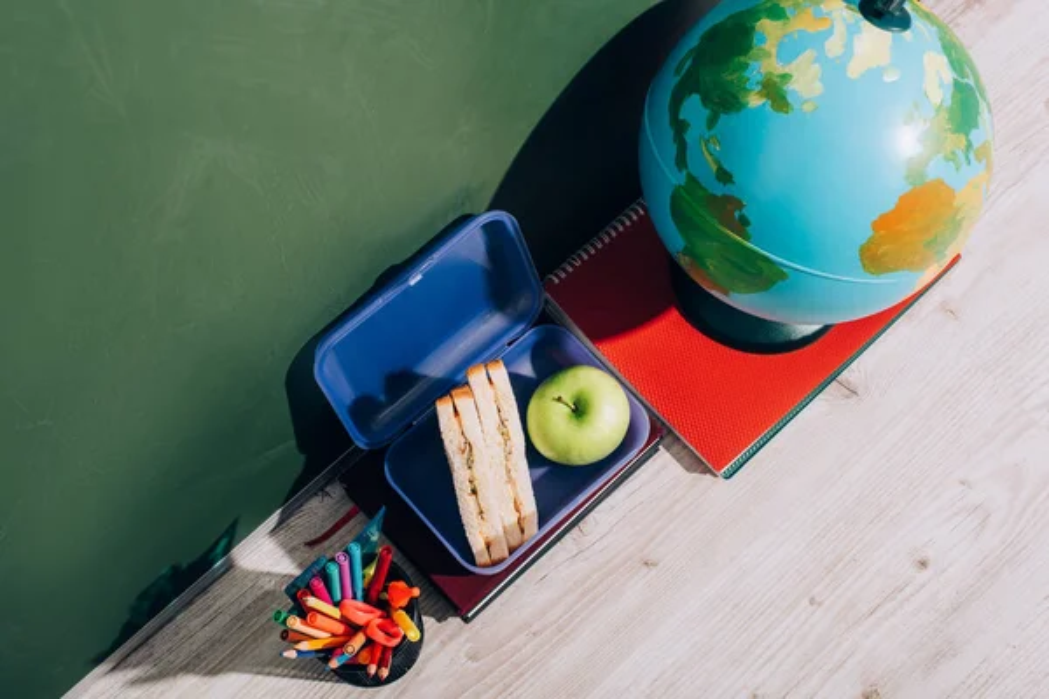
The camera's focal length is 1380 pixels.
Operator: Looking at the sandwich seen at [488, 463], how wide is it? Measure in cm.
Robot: 5.2 cm
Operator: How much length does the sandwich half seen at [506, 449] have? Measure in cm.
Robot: 13.0 cm
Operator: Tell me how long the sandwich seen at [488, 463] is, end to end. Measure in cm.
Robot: 13.8 cm
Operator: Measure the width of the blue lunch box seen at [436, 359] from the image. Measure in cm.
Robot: 18.8 cm
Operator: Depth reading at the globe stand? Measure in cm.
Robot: 107.3 cm
